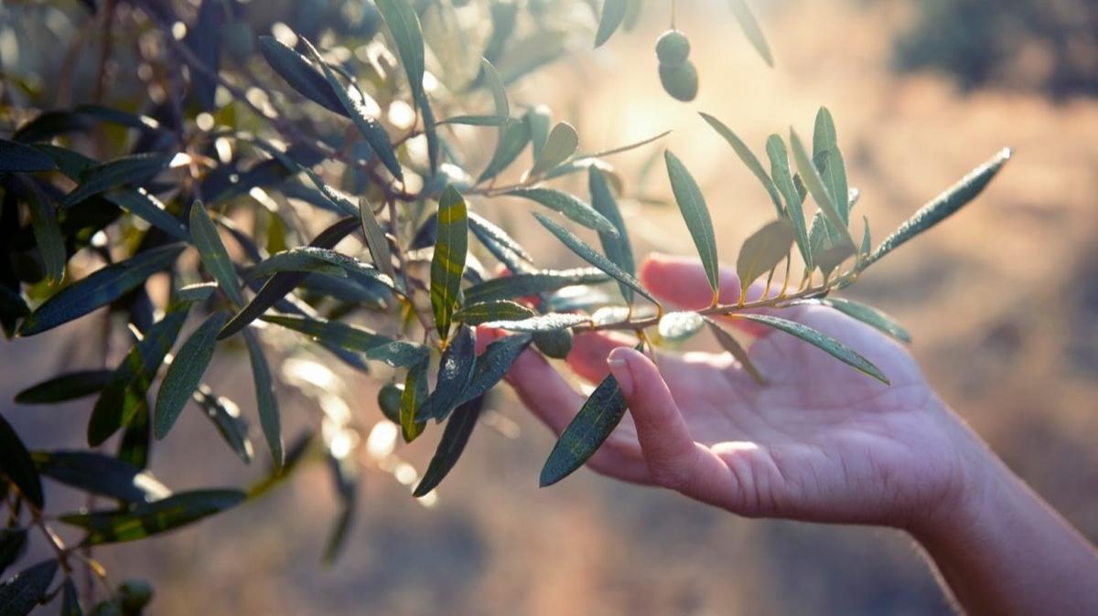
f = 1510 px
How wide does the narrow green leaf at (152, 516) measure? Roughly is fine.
1 centimeter.
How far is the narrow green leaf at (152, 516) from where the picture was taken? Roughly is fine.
54 centimeters.
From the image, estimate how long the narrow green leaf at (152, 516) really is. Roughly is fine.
7 centimeters.
